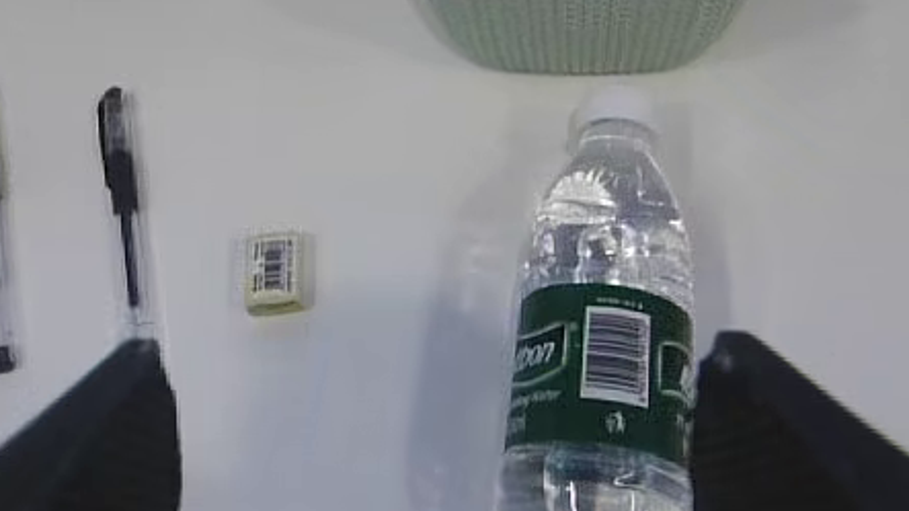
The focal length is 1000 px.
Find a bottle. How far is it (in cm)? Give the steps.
Position in the image: (602, 358)
Endpoints: (520, 321), (689, 340)
Apparent span = √((689 − 520)² + (340 − 321)²) = 170 px
Real span ≈ 5.6 cm
Depth = focal length × real span ÷ apparent span = 1000 × 5.6 ÷ 170 = 32.9 cm
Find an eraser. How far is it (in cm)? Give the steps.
Position in the image: (273, 269)
Endpoints: (277, 232), (277, 312)
Apparent span = 312 − 232 = 80 px
Real span ≈ 3.3 cm
Depth = focal length × real span ÷ apparent span = 1000 × 3.3 ÷ 80 = 41.2 cm
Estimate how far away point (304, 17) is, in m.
0.488
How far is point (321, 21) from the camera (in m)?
0.485
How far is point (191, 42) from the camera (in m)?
0.487
